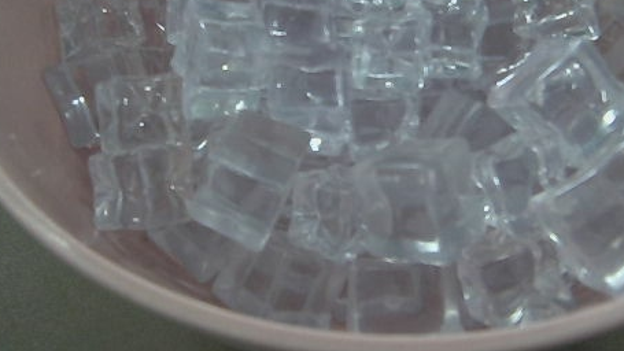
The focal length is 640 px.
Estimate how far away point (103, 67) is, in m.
0.176
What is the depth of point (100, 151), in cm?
16.2
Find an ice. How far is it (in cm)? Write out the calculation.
Location: (255, 156)
Endpoints: (222, 233), (270, 119)
Size in the image = sqrt((270 - 222)**2 + (233 - 119)**2) = 124 px
Physical size ~ 3.0 cm
Depth = focal length * physical size / size in the image = 640 * 3.0 / 124 = 15.5 cm
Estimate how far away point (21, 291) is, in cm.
20.1
